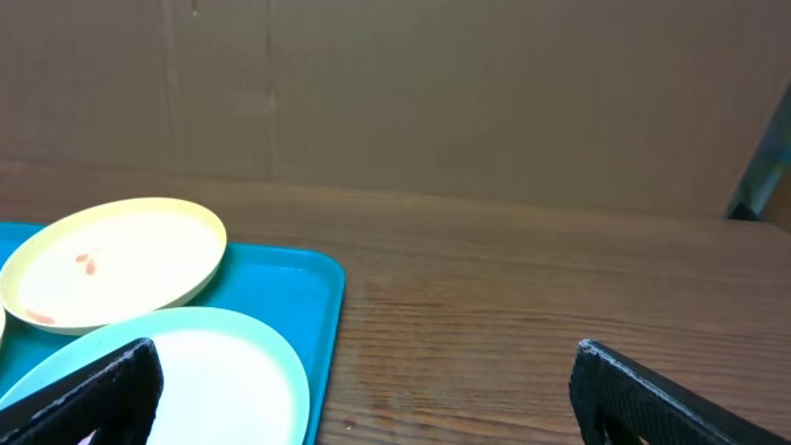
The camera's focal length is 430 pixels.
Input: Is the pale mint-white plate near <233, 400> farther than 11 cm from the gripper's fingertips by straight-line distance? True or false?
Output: True.
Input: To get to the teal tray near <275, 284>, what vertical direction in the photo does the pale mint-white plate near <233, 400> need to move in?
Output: up
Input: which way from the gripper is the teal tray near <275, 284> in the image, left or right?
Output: left
